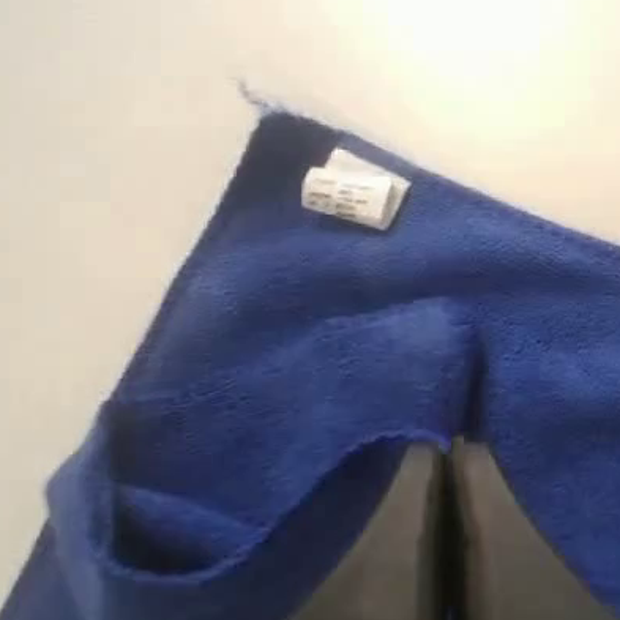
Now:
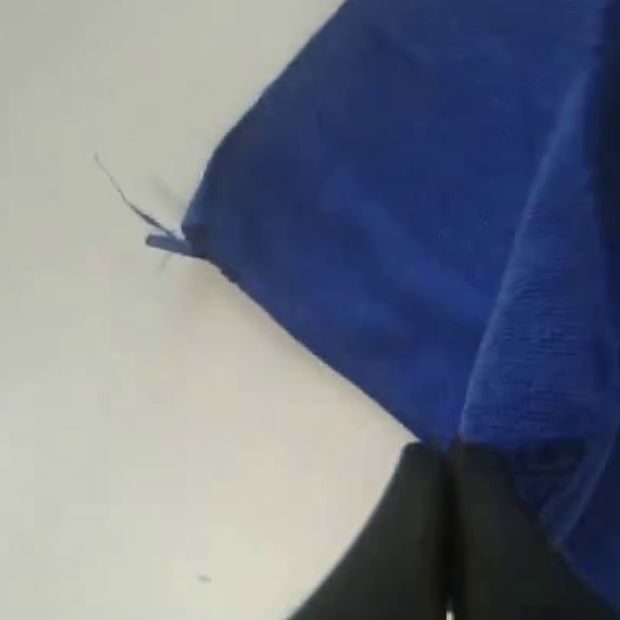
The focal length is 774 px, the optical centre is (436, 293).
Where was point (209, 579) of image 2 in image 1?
out of view
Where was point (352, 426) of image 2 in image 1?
out of view
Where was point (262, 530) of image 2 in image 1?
out of view
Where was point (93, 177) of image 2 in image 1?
out of view
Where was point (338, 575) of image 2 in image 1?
on the gripper
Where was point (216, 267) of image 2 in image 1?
out of view
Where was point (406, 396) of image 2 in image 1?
out of view
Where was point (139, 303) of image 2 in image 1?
out of view
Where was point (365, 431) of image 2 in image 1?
out of view
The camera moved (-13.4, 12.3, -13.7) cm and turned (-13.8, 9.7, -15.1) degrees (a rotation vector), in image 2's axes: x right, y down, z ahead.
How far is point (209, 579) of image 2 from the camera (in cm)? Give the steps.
In image 1: out of view, so can't triangulate
Depth ≈ 32.8 cm
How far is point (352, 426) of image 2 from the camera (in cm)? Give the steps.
In image 1: out of view, so can't triangulate
Depth ≈ 33.1 cm
